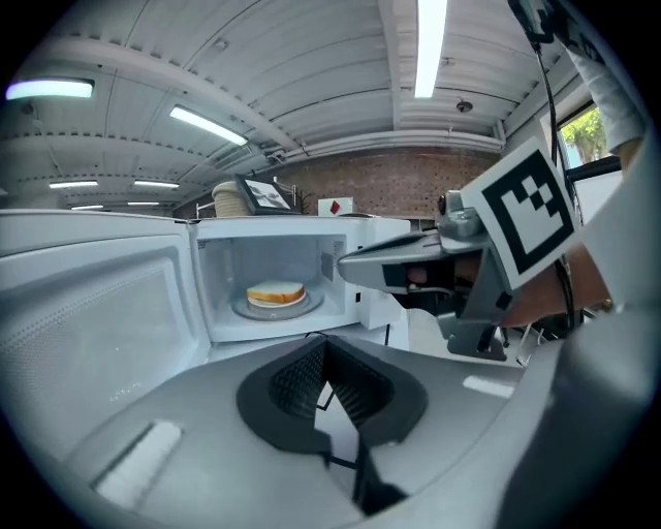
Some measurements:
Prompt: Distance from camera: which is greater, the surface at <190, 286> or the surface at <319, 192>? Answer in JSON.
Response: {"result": "surface at <319, 192>"}

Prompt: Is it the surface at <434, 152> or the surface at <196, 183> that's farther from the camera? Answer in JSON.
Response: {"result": "surface at <196, 183>"}

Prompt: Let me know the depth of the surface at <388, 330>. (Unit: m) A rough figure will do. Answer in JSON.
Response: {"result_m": 0.3}

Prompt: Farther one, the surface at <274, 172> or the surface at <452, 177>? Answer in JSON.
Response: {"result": "surface at <274, 172>"}

